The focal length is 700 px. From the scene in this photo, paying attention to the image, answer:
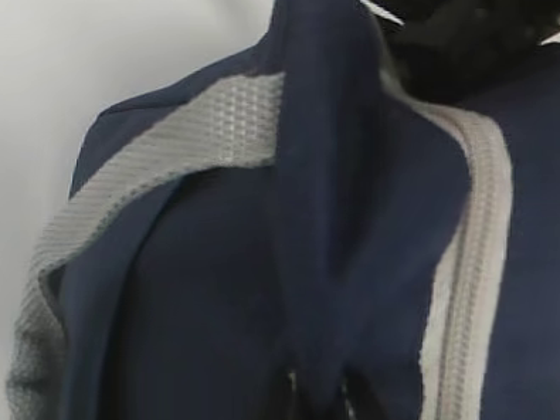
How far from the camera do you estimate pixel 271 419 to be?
0.096m

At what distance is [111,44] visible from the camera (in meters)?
0.368

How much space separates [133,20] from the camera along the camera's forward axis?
371 millimetres

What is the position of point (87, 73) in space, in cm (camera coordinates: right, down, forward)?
(-9.9, -7.0, 36.4)

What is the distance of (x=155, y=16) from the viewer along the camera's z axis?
373 mm

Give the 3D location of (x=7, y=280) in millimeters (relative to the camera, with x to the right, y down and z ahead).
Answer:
(-134, 35, 346)

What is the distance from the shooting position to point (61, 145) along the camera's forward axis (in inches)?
14.03

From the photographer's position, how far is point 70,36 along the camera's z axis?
14.39 inches

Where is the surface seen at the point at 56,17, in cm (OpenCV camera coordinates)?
(-11.5, -9.8, 36.6)

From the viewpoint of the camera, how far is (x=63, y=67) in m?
0.363

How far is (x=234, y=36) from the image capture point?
378 mm

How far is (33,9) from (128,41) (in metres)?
0.049

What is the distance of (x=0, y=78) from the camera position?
1.174 ft
